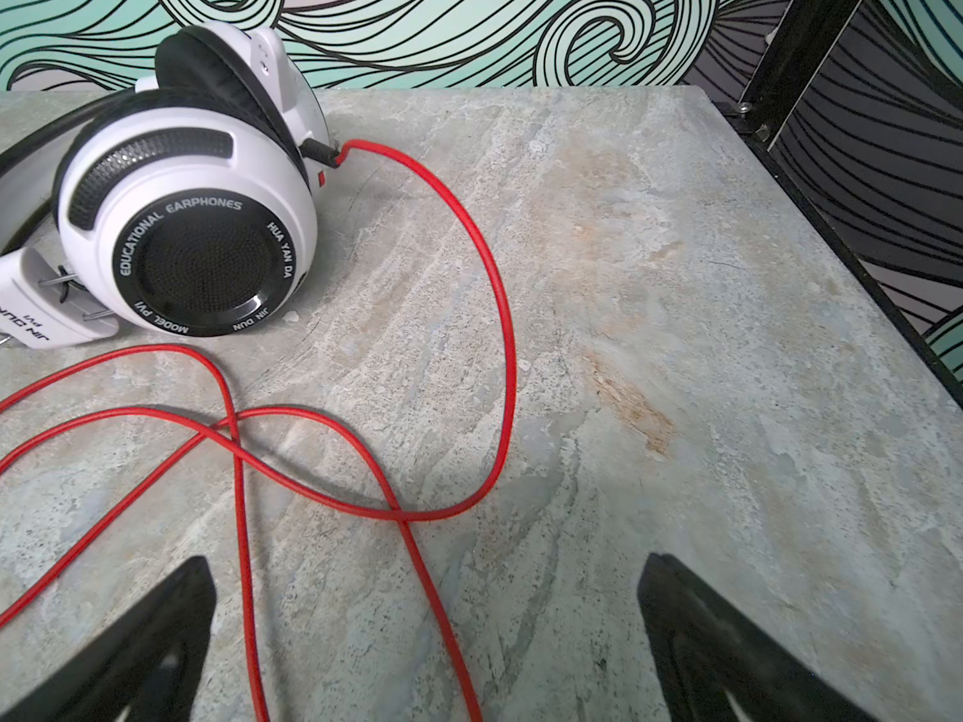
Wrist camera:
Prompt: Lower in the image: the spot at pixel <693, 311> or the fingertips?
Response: the fingertips

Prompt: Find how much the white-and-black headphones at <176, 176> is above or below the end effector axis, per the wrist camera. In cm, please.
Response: up: 6.5

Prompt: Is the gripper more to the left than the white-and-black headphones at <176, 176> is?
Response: no

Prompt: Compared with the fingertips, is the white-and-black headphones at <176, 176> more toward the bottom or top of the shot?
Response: top

